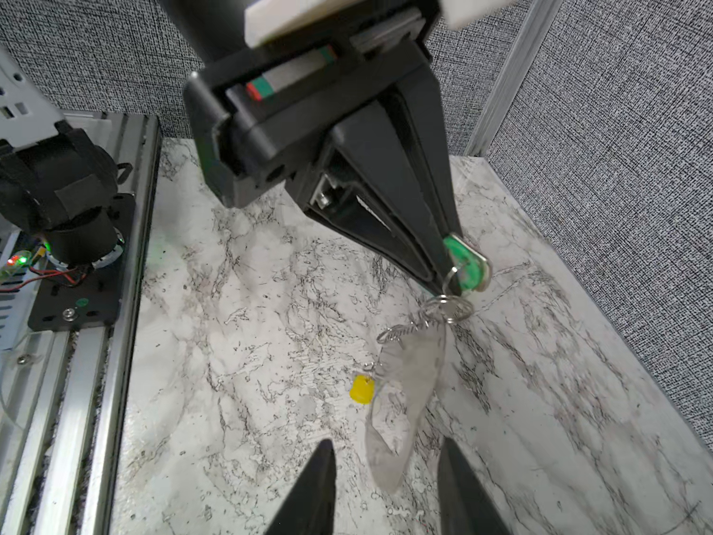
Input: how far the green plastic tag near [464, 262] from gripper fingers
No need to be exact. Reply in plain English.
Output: Something like 71 millimetres.
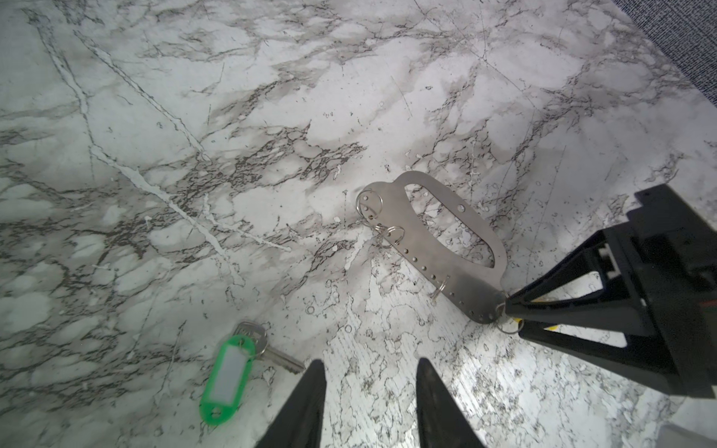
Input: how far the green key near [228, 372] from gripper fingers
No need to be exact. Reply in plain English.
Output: Something like 119 millimetres.
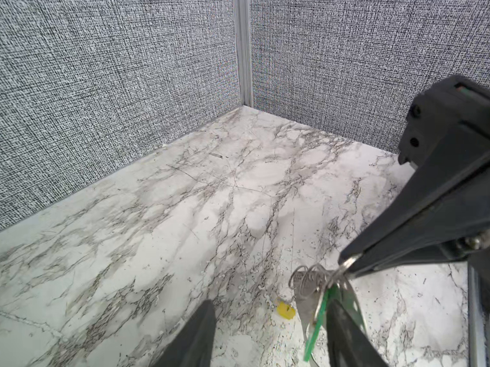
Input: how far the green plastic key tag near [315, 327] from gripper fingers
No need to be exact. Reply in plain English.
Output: Something like 26 millimetres.
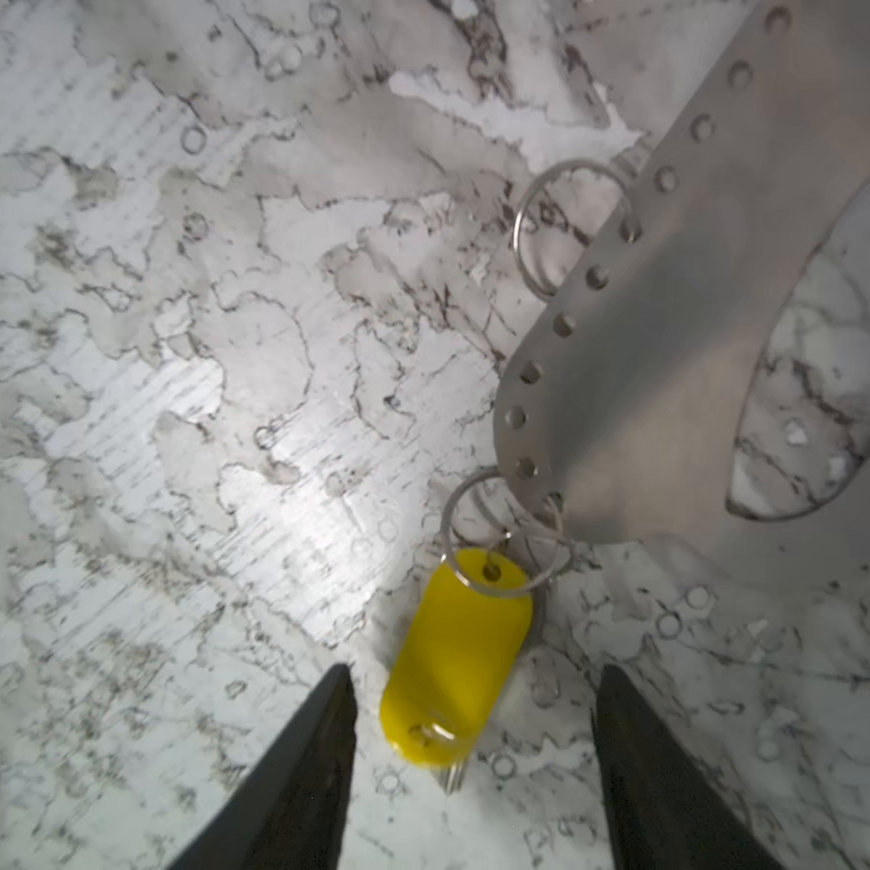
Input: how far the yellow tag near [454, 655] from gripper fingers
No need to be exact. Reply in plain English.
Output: Something like 8 millimetres.
